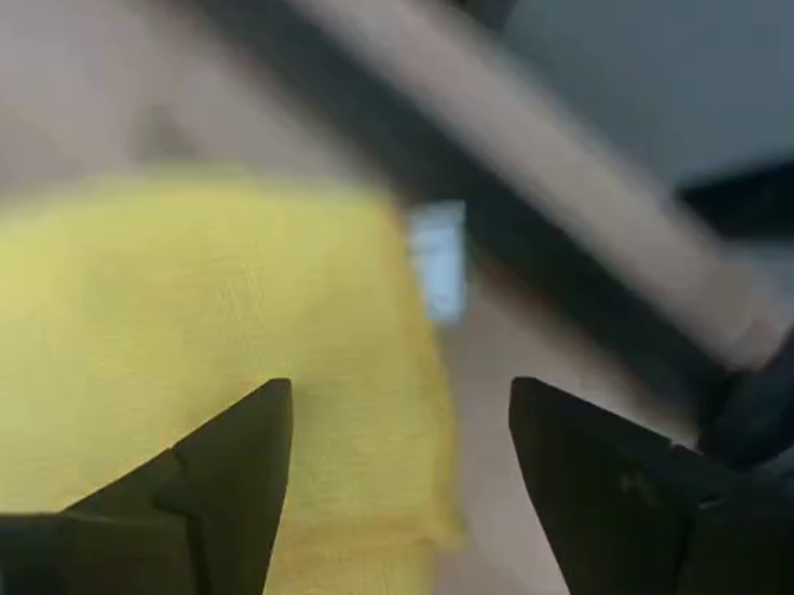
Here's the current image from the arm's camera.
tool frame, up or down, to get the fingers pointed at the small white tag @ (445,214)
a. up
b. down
a
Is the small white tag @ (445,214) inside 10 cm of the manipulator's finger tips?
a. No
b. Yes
b
